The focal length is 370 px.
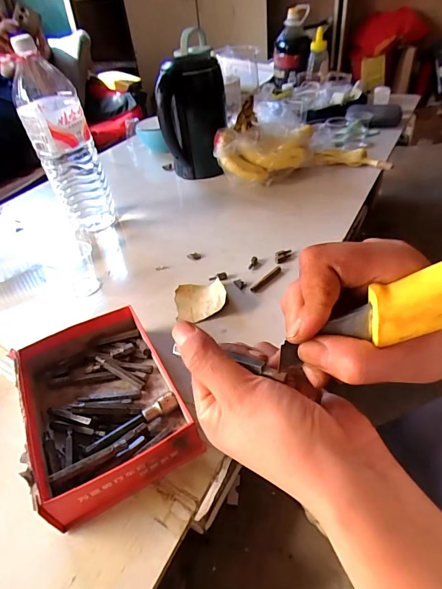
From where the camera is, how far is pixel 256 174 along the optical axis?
0.798 meters

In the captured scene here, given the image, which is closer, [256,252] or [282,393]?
[282,393]

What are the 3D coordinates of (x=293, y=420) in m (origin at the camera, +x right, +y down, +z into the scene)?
(0.036, 0.062, 0.181)

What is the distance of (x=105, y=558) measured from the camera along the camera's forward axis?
0.316 meters

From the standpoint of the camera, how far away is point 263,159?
2.587 feet

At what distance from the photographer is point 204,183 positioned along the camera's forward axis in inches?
34.88

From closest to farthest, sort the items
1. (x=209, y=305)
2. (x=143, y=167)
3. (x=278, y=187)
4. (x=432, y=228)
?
(x=209, y=305) < (x=278, y=187) < (x=143, y=167) < (x=432, y=228)

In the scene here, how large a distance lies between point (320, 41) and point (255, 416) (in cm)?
134.2

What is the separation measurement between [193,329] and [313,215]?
56.3cm

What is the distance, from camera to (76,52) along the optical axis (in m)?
1.639

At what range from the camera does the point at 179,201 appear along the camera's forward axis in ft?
2.741

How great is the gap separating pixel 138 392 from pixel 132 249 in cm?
33.3

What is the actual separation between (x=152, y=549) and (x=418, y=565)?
241mm

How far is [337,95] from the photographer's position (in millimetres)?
1094

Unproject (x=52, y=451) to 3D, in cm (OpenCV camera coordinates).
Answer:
(-17.1, 16.0, 37.1)

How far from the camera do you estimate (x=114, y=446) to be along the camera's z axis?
0.353 m

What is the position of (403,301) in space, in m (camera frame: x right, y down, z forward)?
(0.083, 0.003, 0.167)

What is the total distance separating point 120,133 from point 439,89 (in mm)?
1738

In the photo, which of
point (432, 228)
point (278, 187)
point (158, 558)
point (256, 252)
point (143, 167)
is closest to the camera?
point (158, 558)

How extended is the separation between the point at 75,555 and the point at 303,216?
0.616m

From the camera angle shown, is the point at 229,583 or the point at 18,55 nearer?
the point at 18,55

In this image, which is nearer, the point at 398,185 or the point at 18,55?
the point at 18,55

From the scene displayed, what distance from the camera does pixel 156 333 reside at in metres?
0.515
